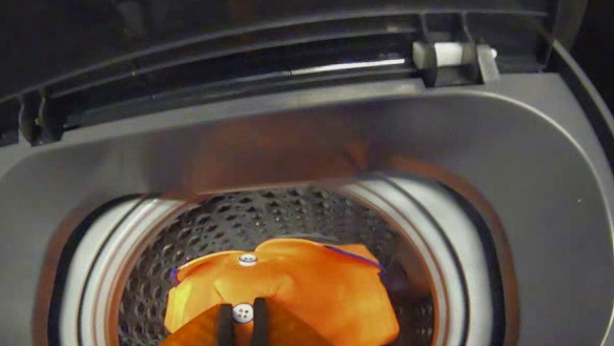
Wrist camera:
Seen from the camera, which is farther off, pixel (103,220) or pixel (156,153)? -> pixel (103,220)
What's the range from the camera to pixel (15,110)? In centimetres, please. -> 16.4 centimeters
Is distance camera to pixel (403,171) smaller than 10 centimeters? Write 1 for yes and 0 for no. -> 0
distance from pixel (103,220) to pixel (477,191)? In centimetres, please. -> 25.3 centimeters
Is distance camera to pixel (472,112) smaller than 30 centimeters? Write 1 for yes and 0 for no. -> 1
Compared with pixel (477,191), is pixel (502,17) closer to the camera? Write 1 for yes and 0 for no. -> 1
